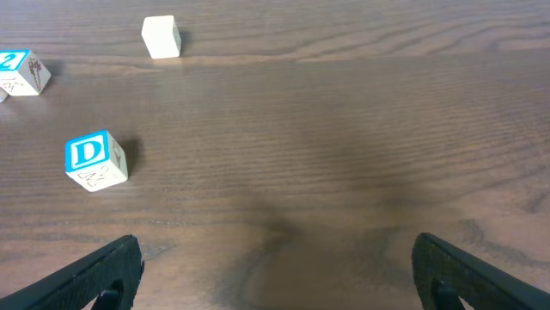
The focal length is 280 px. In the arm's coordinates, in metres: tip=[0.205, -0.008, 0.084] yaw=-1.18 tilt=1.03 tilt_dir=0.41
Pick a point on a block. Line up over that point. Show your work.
Block: at (96, 168)
Going straight down, the gripper lands at: (275, 296)
Gap right in the image ≈ -0.126 m
Gap up in the image ≈ 0.076 m
Image right, in the arm's axes = (cos(yaw), sin(yaw)) = (cos(-1.18), sin(-1.18)) = (0.381, -0.925)
Image up, in the arm's axes = (-sin(yaw), cos(yaw)) = (0.925, 0.381)
Move = gap right × image right + gap up × image up = -0.126 × (0.381, -0.925) + 0.076 × (0.925, 0.381) = (0.022, 0.146) m
New position = tip + move = (0.205, -0.008) + (0.022, 0.146) = (0.227, 0.138) m
Length of the move = √(0.022² + 0.146²) = 0.148 m
Lined up before moving (within 0.02 m)? 0.148 ≥ 0.02, so no
